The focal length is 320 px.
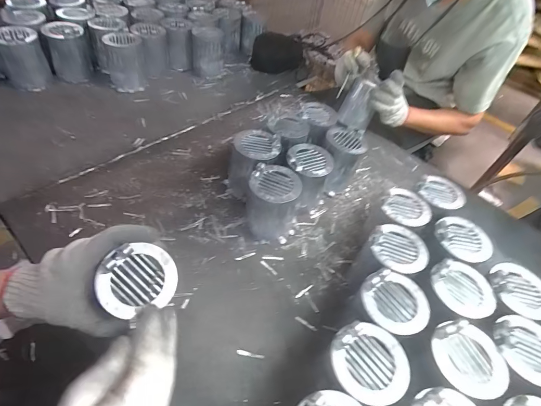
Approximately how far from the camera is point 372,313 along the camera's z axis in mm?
413

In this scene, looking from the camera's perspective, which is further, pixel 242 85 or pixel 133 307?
pixel 242 85

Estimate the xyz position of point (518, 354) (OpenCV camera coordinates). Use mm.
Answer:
(309, 189, 399)

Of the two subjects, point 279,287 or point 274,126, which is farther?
point 274,126

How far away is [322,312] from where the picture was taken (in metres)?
0.507

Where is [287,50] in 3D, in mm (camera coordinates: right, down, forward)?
(55, -482, 1010)

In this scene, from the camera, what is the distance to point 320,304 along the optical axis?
1.699 ft

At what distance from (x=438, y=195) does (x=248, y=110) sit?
52.5cm

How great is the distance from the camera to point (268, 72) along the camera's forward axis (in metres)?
1.024

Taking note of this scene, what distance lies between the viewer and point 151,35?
871 mm

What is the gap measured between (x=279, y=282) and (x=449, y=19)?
2.570 ft

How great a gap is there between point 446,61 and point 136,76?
79.1 cm

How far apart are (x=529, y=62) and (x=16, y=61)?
151.9cm

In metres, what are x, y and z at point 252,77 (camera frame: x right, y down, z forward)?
(-0.058, -0.395, 1.009)

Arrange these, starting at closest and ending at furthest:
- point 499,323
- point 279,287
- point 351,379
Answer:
point 351,379 → point 499,323 → point 279,287

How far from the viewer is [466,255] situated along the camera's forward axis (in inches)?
19.45

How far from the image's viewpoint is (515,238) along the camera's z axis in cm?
67.9

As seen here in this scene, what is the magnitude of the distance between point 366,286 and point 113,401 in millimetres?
310

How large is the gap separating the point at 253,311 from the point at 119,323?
0.659 feet

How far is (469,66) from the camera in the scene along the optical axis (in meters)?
0.789

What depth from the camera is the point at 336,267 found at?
1.879ft

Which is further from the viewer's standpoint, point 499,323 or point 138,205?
point 138,205

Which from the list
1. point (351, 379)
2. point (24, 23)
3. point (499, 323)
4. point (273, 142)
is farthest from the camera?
point (24, 23)
